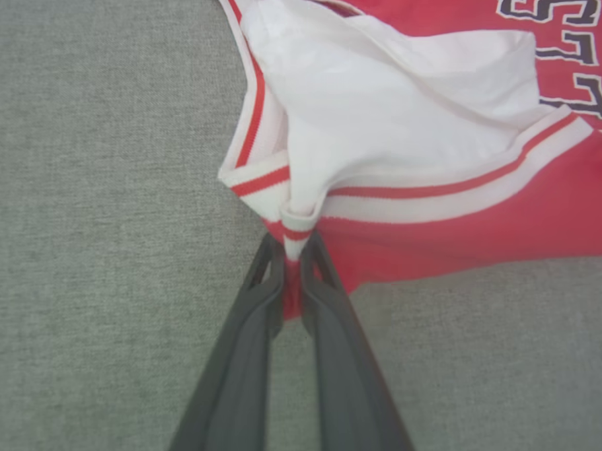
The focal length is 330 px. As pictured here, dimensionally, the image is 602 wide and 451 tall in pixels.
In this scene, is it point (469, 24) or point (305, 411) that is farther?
point (469, 24)

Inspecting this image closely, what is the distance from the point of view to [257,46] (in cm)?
14.0

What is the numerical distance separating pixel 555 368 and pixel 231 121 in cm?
18.5

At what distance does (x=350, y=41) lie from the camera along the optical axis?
0.429 ft

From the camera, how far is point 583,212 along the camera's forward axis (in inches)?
5.65

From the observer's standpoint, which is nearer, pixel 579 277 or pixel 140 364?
pixel 140 364

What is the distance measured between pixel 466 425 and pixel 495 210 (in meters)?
0.09

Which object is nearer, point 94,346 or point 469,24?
point 94,346

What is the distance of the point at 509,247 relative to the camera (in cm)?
13.8

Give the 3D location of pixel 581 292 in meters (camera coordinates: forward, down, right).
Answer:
(0.148, 0.032, 0.133)

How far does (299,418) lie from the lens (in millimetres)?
130

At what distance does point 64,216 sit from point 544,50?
254 mm

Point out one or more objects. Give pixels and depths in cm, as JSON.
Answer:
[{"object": "garment", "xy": [478, 187], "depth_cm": 13.1}]

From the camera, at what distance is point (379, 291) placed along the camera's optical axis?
13.9 centimetres

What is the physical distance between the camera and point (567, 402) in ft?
0.46

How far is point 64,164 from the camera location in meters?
0.14

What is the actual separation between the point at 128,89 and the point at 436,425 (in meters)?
0.20

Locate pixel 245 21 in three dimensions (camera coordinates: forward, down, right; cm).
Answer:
(15.0, -9.7, -2.6)
